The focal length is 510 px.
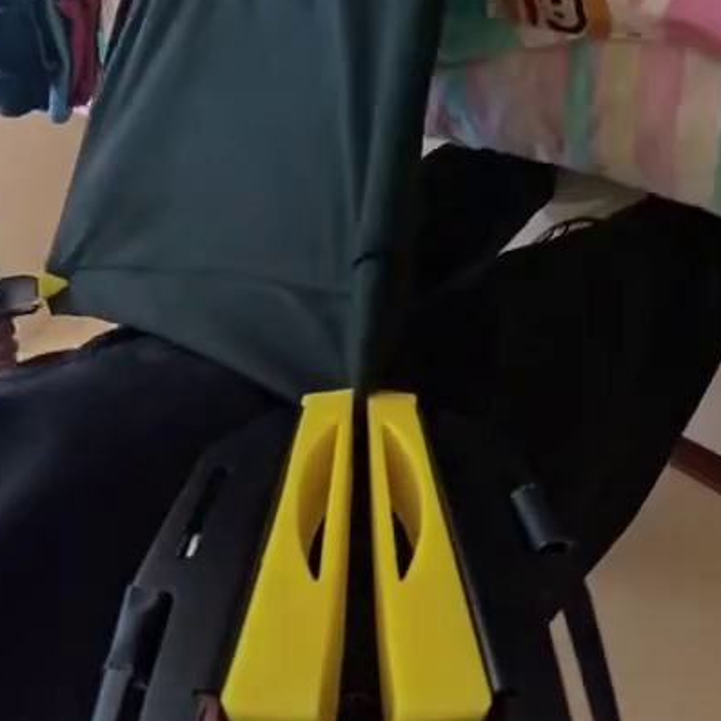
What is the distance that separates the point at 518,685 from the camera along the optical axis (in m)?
0.057

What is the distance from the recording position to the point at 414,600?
0.226 ft

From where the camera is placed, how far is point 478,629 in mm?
65

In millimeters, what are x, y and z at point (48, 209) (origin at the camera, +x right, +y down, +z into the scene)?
(-1067, -540, 1525)

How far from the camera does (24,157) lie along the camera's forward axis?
1.382 m

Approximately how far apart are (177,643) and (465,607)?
1.66 inches

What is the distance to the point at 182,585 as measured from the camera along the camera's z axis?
0.070 metres

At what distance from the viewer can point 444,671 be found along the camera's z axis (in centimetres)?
5.9

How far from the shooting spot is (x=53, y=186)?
1.500 meters

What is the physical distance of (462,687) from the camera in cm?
5.7

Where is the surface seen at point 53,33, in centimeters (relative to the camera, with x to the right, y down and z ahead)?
(-49.8, -55.3, 65.7)

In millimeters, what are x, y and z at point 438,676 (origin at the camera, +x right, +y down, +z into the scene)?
(11, 42, 59)

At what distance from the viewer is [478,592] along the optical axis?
0.229 feet

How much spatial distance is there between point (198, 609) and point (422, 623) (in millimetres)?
33
